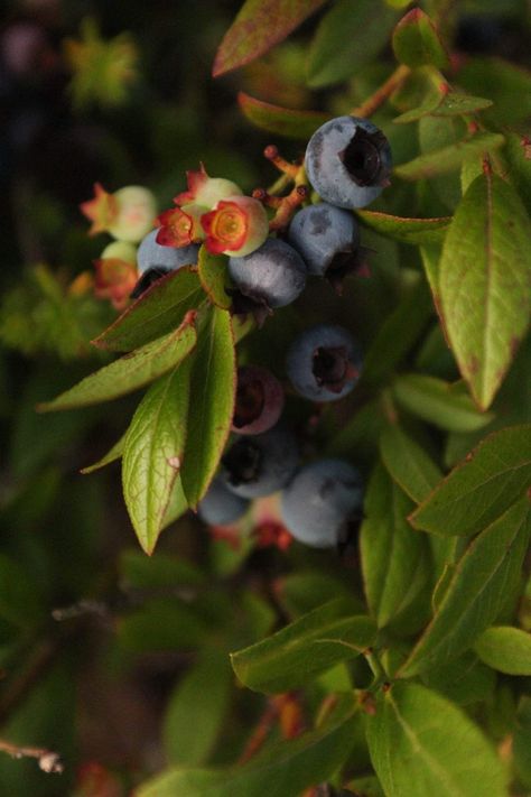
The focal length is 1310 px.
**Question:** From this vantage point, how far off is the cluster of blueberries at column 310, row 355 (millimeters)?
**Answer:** It's about 146 millimeters away.

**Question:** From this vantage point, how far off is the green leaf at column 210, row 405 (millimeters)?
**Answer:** It's about 132 millimeters away.

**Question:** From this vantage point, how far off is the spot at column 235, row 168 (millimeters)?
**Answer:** It's about 196 millimeters away.

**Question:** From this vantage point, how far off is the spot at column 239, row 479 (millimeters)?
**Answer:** It's about 153 millimeters away.

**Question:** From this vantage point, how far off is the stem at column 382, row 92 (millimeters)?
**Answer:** It's about 155 millimeters away.

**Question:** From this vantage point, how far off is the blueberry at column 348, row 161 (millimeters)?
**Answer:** It's about 133 millimeters away.

